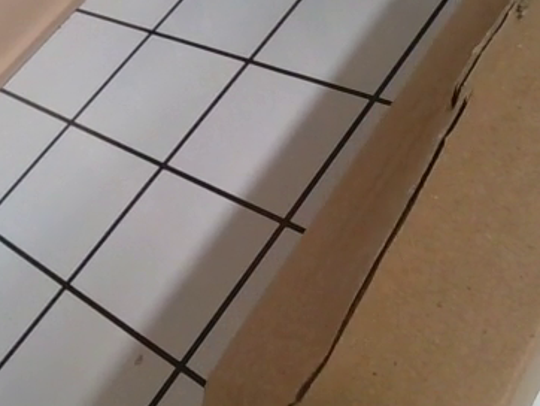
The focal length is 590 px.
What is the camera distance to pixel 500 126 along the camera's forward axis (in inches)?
5.44

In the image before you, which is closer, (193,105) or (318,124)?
(318,124)

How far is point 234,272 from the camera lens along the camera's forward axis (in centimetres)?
32.9

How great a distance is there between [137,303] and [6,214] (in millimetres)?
138

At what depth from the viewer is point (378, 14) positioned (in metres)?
0.41

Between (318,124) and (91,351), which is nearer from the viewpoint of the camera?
(91,351)

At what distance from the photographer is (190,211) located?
0.36 m

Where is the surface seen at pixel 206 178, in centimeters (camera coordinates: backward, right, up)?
(-37.4, -4.1, 1.5)

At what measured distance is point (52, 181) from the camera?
409 mm

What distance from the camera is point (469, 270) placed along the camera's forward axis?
122 millimetres

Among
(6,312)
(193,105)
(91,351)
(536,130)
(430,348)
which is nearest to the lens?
(430,348)

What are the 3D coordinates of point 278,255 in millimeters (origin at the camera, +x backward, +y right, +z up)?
(-329, 4, -30)

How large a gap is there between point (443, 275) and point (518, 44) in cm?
6.5

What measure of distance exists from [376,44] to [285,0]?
89mm

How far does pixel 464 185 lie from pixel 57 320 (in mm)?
280

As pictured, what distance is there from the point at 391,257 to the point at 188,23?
1.257 feet

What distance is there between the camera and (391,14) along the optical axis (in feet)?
1.35

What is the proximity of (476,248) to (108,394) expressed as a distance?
0.796ft

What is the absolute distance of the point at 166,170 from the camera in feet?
1.27

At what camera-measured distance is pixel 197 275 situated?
1.099ft

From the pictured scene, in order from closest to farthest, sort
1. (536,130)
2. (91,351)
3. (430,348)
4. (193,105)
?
(430,348), (536,130), (91,351), (193,105)

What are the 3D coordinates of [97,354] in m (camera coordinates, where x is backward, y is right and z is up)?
(-0.322, -0.097, -0.085)

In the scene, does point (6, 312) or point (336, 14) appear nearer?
point (6, 312)
